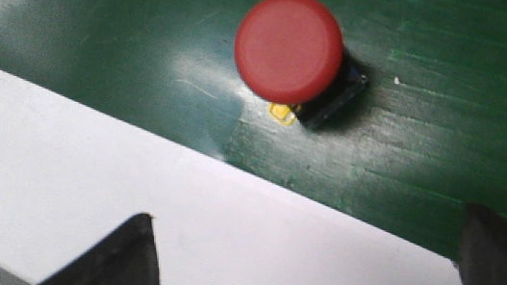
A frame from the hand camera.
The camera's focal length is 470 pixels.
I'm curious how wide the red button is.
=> 39 mm
